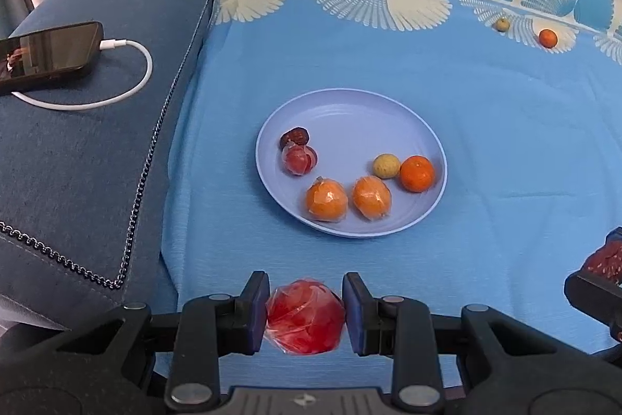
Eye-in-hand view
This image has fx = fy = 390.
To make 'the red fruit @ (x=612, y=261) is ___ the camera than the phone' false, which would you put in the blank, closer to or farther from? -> Farther from
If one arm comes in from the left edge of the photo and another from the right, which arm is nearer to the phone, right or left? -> Left
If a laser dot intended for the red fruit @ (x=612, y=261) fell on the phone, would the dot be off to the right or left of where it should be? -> Left
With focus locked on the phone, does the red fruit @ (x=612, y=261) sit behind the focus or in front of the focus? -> In front of the focus
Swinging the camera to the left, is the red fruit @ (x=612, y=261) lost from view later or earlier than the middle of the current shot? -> Earlier
